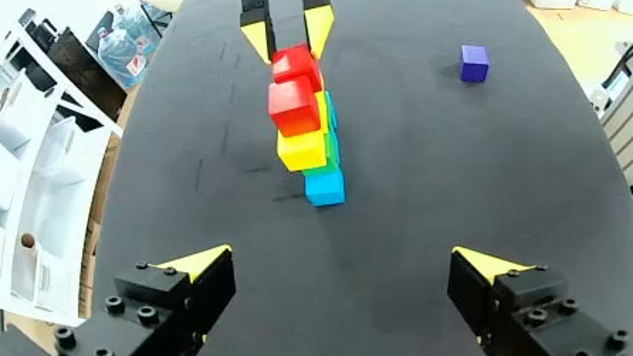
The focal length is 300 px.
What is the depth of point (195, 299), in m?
0.071
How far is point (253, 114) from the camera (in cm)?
36.3
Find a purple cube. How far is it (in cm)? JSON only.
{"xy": [476, 64], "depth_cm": 30.4}
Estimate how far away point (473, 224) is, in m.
0.248
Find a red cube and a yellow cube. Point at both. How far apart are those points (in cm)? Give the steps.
Red cube: pixel (293, 111), depth ≈ 20.1 cm
Yellow cube: pixel (303, 151), depth ≈ 21.5 cm
Offset in the image plane ≈ 2.8 cm
Depth offset = 21.5 − 20.1 = 1.4 cm
Distance = √(offset in the image plane² + depth offset²) = √(2.8² + 1.4²) = 3.1 cm
